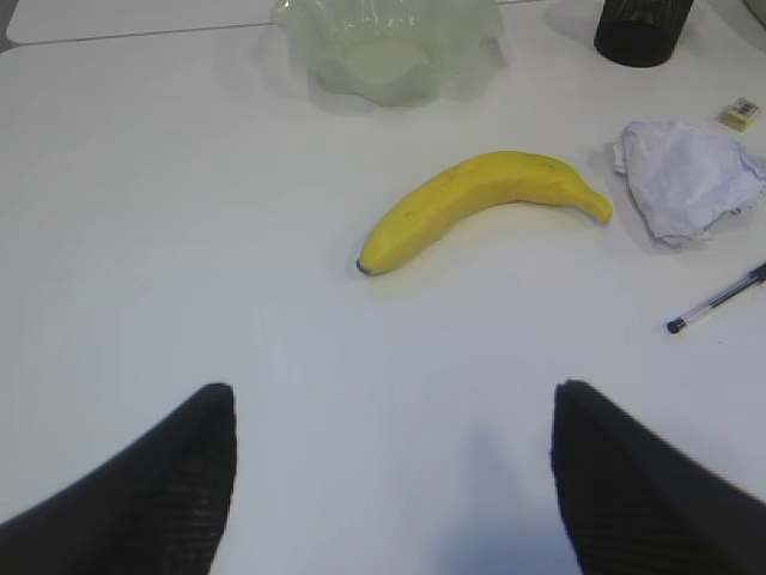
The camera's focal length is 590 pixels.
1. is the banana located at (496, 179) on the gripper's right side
yes
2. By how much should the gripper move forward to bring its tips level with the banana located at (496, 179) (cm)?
Roughly 34.6 cm ahead of the tips.
